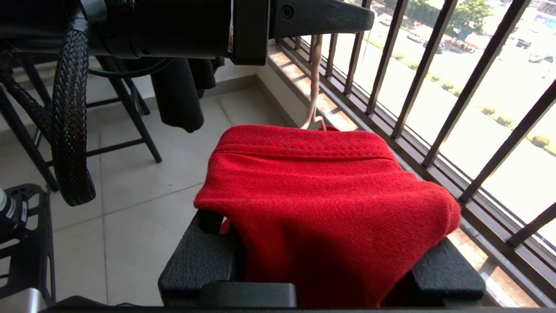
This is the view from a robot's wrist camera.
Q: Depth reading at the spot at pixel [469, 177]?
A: 73.6cm.
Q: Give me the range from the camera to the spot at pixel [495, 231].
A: 63.9cm.
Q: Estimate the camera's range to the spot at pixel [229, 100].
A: 160.1cm.
